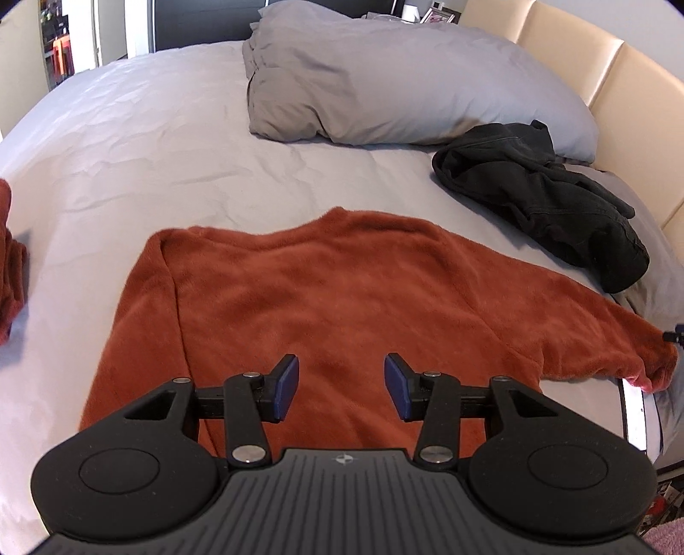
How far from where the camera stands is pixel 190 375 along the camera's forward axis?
9.67 inches

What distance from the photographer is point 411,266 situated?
0.369m

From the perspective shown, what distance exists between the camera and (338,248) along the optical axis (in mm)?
360

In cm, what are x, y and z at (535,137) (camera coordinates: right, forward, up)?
(41.9, 55.2, 32.4)

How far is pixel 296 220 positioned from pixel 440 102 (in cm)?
38.6

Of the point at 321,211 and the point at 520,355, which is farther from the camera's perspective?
the point at 321,211

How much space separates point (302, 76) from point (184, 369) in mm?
577

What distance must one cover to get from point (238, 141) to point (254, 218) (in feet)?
0.683

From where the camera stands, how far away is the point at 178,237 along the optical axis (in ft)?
1.030

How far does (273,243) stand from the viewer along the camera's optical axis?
1.144 feet

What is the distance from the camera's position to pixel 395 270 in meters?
0.361

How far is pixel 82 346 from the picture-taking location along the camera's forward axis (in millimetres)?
248

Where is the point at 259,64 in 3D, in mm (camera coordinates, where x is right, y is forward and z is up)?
(-203, 622, 538)

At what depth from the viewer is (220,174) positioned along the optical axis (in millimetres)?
434

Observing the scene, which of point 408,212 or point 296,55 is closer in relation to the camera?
point 408,212

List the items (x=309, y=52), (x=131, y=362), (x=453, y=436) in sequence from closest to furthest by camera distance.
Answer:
1. (x=453, y=436)
2. (x=131, y=362)
3. (x=309, y=52)

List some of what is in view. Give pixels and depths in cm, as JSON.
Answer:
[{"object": "bed", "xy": [128, 141], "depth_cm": 46.2}, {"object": "rust sweater", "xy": [342, 290], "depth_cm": 33.1}, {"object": "grey pillow", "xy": [384, 77], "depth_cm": 51.9}]

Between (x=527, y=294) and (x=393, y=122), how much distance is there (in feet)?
1.226
